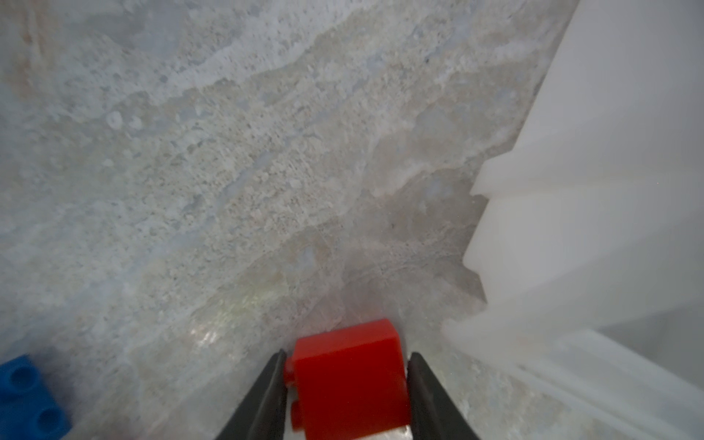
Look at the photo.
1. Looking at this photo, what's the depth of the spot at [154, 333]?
About 9.5 cm.
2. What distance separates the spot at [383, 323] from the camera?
About 9.8 cm.
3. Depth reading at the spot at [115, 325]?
About 9.4 cm.
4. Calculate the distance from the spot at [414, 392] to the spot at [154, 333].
About 9.8 cm.
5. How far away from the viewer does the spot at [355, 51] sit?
About 10.0 cm.
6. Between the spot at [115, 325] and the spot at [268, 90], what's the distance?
About 10.2 cm.
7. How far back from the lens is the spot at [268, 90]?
About 9.8 cm.
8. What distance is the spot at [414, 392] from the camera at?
About 8.2 cm.
